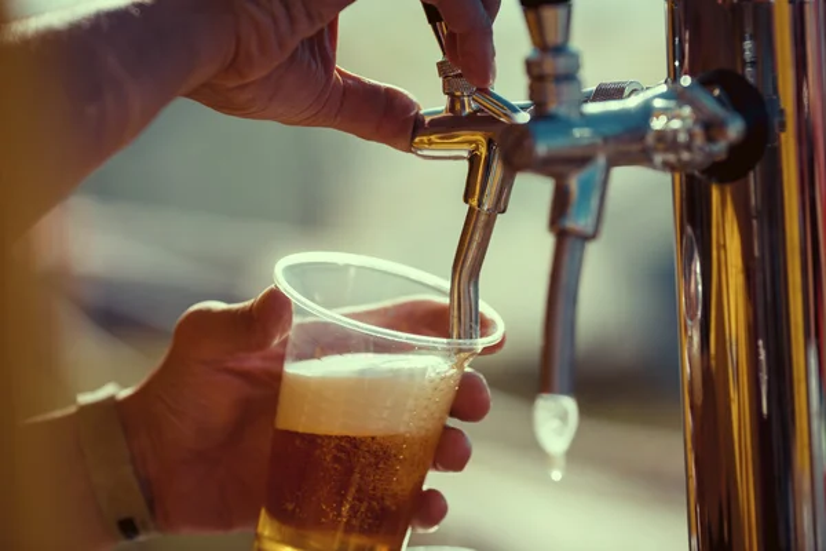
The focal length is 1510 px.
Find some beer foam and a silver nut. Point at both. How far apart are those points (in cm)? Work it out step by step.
Beer foam: at (366, 394), depth ≈ 64.8 cm
Silver nut: at (614, 91), depth ≈ 58.4 cm
Gap in the image plane ≈ 15.7 cm
Depth gap = 64.8 - 58.4 = 6.4 cm
Distance = √(gap in the image plane² + depth gap²) = √(15.7² + 6.4²) = 17.0 cm
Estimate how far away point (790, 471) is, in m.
0.560
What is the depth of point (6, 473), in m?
0.661
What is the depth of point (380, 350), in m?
0.644
